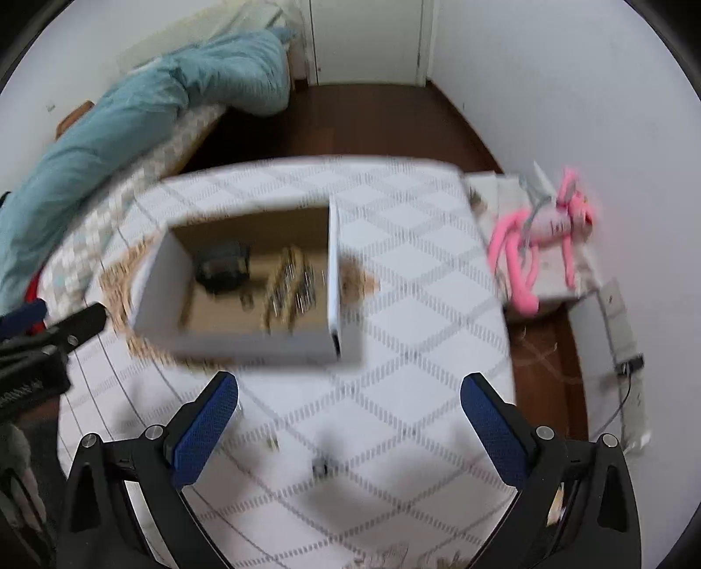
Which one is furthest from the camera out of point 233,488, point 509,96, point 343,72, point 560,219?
point 343,72

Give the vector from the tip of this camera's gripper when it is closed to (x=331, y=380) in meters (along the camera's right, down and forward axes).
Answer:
(-0.015, 0.035, 0.098)

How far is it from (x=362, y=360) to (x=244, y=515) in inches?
7.25

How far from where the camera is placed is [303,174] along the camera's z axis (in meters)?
0.358

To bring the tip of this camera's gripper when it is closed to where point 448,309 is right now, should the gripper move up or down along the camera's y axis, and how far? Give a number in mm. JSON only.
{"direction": "up", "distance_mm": 25}

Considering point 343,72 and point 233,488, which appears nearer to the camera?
point 233,488

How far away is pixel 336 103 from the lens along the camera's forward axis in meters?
1.435

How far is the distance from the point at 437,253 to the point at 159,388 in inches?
13.20

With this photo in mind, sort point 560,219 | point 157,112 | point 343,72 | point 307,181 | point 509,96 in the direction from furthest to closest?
1. point 343,72
2. point 509,96
3. point 560,219
4. point 157,112
5. point 307,181

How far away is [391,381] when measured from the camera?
0.225 m

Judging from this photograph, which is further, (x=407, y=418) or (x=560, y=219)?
(x=560, y=219)

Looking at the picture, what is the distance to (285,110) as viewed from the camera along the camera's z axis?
1.414 metres

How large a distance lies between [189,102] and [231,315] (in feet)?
2.360

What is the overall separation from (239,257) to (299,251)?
7.2cm

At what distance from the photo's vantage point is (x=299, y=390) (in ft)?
0.732

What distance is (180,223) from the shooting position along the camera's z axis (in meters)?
0.230

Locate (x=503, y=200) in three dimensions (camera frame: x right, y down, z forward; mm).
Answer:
(458, -288, 667)

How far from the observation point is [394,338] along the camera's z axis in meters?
0.243

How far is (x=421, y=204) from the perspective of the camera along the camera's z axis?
0.323m

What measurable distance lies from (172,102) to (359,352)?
0.701m

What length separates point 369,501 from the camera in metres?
0.176

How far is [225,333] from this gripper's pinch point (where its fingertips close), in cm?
9.9

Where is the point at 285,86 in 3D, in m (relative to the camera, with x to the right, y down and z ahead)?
(-0.321, -1.089, 1.047)

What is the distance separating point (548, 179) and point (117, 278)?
111.2 centimetres

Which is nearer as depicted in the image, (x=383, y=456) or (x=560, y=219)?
(x=383, y=456)

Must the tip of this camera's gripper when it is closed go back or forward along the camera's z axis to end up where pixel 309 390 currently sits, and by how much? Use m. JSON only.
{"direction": "forward", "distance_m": 0.094}

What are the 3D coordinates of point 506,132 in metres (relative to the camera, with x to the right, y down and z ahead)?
(0.657, -0.685, 0.825)
